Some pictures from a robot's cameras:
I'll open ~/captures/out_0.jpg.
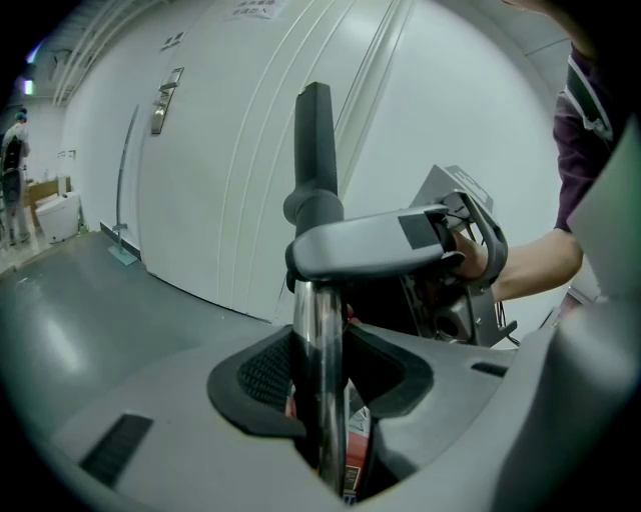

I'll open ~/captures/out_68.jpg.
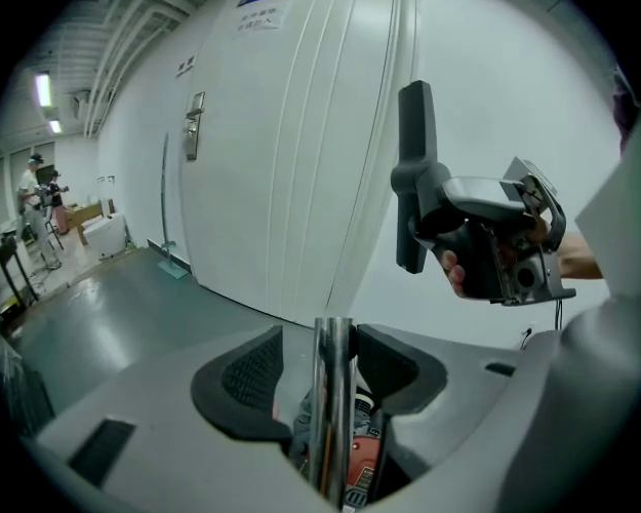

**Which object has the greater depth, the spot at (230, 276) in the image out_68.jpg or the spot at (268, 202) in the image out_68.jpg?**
The spot at (230, 276) in the image out_68.jpg is more distant.

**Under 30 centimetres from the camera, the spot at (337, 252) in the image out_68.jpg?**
no

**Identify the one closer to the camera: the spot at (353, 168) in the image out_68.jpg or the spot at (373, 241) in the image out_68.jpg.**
It's the spot at (353, 168) in the image out_68.jpg.

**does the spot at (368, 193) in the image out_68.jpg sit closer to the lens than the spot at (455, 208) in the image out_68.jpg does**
no

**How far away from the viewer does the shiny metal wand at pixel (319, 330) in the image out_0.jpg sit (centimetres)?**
Its depth is about 9.4 centimetres.

